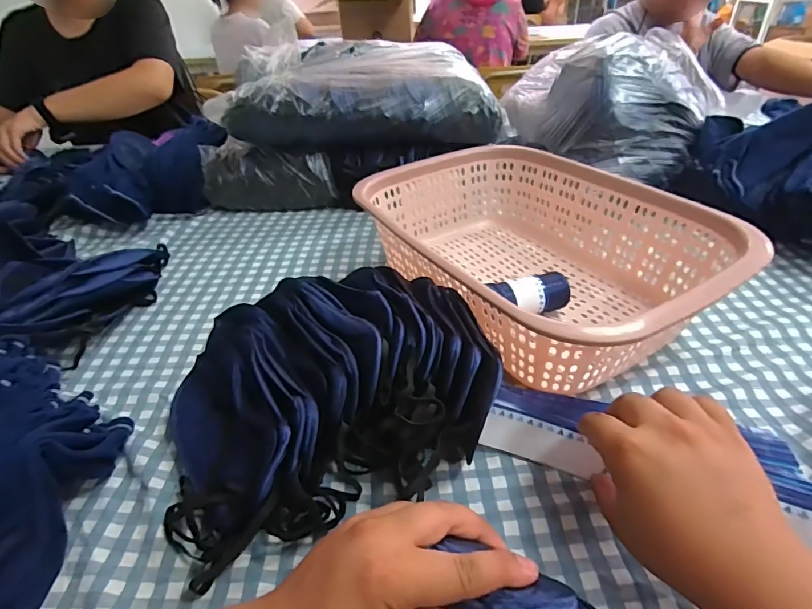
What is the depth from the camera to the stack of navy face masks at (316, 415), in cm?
37.2
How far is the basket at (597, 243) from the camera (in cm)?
49.2
